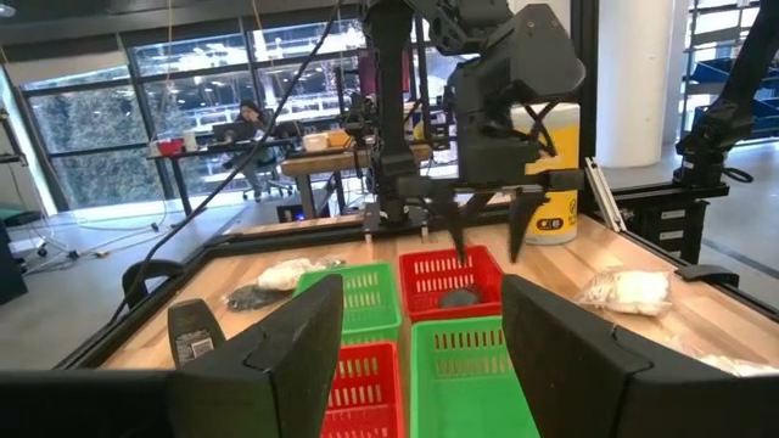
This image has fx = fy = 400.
1. The green basket at (469,405) is on the left or the right of the end effector? Use a full sentence.
To center on the green basket at (469,405), the arm must translate right.
2. The red basket at (433,274) is on the left or the right of the end effector? Use a full sentence.
To center on the red basket at (433,274), the arm must translate right.
3. Camera-to-green basket at (469,405) range? Use a full sentence.
Relative to the camera, the green basket at (469,405) sits at a depth of 33.1 cm.
4. Is the red basket at (433,274) beyond where the jaws end up after a 92 cm advance along their pointing direction? (Y/N)
N
